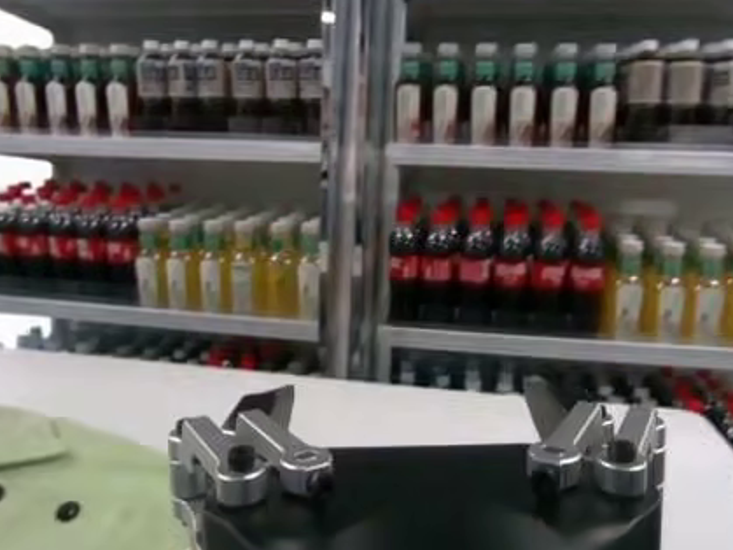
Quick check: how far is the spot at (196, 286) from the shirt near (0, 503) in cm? 89.1
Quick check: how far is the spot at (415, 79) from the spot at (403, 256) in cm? 34.6
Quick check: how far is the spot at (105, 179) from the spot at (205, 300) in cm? 59.2
